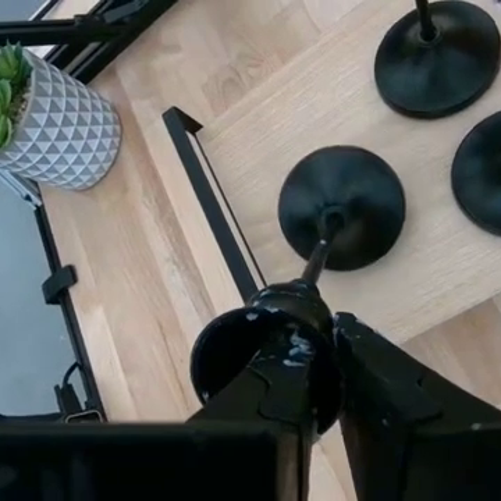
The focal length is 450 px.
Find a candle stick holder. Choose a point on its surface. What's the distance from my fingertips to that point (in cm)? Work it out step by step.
Where the fingertips would meet: pixel (318, 329), depth ≈ 10.9 cm
Candle stick holder: pixel (437, 60), depth ≈ 23.6 cm
Forward = object depth − fingertip depth = 23.6 − 10.9 = 12.7 cm
Right of the fingertips ≈ 7.6 cm
Down from the fingertips ≈ -12.0 cm
Straight-line distance = √(forward² + right² + down²) = √(12.7² + 7.6² + (-12.0)²) = 19.1 cm
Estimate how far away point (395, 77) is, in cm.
25.3
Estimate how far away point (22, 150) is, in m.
0.47
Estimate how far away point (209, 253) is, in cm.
48.0
